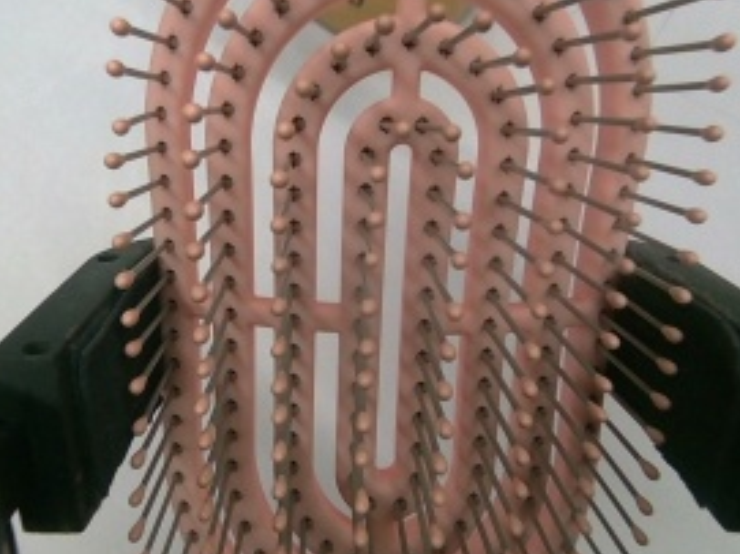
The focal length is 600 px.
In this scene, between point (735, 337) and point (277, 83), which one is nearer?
point (735, 337)

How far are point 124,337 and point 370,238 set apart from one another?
3.4 centimetres

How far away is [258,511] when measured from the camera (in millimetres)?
87

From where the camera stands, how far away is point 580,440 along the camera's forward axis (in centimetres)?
8.6

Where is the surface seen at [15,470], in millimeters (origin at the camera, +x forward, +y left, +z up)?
(61, 38, -21)

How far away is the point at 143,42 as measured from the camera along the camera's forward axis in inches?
9.06

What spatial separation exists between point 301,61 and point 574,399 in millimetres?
179

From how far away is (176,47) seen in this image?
7.7 cm

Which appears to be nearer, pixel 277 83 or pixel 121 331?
pixel 121 331

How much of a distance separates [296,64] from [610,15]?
0.16 meters

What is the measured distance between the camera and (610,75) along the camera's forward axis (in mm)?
79

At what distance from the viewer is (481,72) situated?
0.246 ft

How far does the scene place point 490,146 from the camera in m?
0.08

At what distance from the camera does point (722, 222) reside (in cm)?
21.4

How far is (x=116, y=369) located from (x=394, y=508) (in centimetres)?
4.3

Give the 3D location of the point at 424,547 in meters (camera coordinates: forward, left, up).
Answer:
(0.086, -0.008, -0.038)

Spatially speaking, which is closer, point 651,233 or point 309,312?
point 309,312
